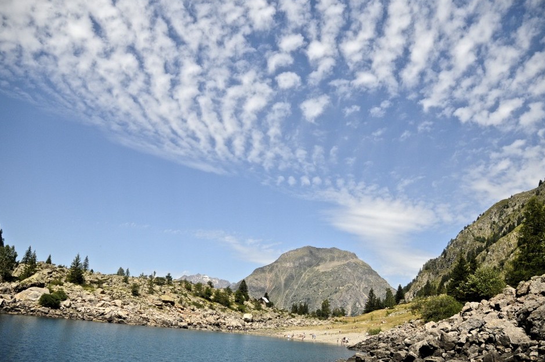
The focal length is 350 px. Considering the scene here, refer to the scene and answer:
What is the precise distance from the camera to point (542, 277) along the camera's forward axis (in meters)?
52.9

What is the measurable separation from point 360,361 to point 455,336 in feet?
65.1

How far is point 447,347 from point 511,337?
7.84m

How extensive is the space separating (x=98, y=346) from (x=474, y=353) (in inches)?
2085

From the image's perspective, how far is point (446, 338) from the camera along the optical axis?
44.1m

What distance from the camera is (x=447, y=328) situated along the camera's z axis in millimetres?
50559

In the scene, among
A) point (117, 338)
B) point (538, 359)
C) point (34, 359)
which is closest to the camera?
point (538, 359)

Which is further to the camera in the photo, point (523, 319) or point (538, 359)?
point (523, 319)

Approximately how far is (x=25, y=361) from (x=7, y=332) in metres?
21.9

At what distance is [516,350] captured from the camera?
3518 centimetres

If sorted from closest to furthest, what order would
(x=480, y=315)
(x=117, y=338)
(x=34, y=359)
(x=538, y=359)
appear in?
(x=538, y=359) → (x=34, y=359) → (x=480, y=315) → (x=117, y=338)

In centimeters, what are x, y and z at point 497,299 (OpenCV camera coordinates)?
(3489, 1832, 5402)

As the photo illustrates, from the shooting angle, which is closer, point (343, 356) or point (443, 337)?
point (443, 337)

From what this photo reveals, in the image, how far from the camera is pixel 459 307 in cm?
7967

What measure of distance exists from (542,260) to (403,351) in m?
37.7

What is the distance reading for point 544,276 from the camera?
2098 inches

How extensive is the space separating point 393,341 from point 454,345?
3382cm

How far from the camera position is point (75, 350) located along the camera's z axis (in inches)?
1927

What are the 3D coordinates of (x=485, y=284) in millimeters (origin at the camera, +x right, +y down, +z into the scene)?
(48714, 23596, 79745)

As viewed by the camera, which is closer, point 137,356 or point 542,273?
point 137,356

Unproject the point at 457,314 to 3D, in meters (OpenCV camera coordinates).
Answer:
(32.52, 23.50, 61.42)

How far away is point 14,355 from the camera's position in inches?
1541

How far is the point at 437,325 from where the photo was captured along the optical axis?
59.3 metres
